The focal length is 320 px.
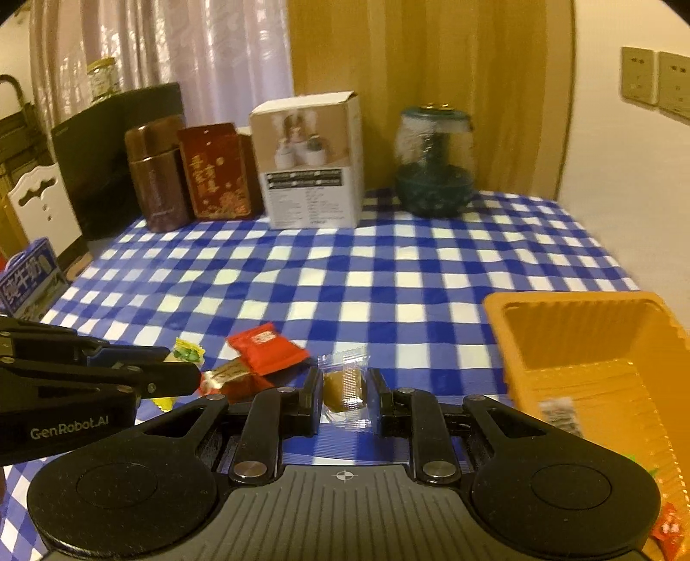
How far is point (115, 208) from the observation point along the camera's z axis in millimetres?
697

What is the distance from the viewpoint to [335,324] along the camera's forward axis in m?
0.311

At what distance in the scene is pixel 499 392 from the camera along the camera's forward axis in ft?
0.764

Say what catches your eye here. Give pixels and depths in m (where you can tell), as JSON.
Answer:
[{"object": "blue milk carton", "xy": [28, 275]}, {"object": "clear-wrapped brown candy", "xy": [344, 386]}, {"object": "orange tray", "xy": [591, 345], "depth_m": 0.228}, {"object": "gold label", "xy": [228, 373], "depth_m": 0.235}]

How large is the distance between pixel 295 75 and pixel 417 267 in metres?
0.379

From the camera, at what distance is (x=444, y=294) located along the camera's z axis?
334 millimetres

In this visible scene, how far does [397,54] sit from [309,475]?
1.848 ft

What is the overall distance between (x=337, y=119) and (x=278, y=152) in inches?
3.64

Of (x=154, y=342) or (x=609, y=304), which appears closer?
(x=609, y=304)

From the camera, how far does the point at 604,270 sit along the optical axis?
345mm

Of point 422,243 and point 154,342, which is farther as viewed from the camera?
point 422,243

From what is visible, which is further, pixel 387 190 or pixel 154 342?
pixel 387 190

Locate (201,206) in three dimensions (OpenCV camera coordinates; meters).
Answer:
(-0.238, -0.155, 0.498)

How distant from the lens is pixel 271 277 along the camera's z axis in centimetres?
37.8

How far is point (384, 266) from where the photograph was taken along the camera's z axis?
38.0 centimetres

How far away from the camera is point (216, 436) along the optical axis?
2.85 inches

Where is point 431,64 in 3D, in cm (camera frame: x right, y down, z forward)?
(14.8, -38.0, 41.5)

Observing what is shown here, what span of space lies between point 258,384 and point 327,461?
0.266 feet
